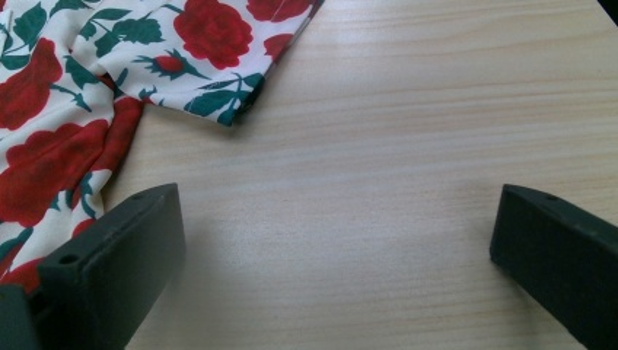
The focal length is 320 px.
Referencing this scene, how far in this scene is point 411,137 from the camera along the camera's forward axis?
0.376ft

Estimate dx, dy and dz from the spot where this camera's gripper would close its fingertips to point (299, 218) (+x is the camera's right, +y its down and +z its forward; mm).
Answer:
(-12, 7, -12)

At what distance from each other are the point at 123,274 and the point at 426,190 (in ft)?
0.289

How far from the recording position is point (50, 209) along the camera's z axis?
95mm

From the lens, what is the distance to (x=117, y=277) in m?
0.059

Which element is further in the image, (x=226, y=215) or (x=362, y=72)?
(x=362, y=72)

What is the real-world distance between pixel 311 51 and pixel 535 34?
10.0cm

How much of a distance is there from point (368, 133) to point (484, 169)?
0.137 ft

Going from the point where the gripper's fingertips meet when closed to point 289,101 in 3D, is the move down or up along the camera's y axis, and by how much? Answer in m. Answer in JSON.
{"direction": "up", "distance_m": 0.035}

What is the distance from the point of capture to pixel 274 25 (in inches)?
5.46

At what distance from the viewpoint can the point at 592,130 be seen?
0.116 metres

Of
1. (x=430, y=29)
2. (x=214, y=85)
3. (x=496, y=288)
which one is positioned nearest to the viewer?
(x=496, y=288)

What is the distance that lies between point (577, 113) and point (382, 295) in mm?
104

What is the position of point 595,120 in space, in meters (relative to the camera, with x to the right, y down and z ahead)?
(0.108, -0.020, 0.118)

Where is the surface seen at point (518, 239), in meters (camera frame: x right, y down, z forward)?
(0.050, 0.016, 0.075)

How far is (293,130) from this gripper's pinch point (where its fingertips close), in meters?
0.027

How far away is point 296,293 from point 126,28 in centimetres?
12.0

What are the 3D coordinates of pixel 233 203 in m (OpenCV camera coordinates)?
(-0.024, 0.009, 0.103)

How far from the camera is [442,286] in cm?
9.1

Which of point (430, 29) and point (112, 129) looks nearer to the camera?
point (112, 129)

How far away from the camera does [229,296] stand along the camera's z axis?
0.090 metres

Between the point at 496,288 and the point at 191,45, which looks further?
the point at 191,45

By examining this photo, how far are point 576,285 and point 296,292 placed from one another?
64 mm

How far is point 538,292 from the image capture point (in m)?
0.070

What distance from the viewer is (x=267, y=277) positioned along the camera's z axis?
9.2 cm

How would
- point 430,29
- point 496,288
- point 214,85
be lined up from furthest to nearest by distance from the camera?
point 430,29, point 214,85, point 496,288

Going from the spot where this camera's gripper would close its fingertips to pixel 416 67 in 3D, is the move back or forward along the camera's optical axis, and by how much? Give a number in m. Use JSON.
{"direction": "forward", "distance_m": 0.018}
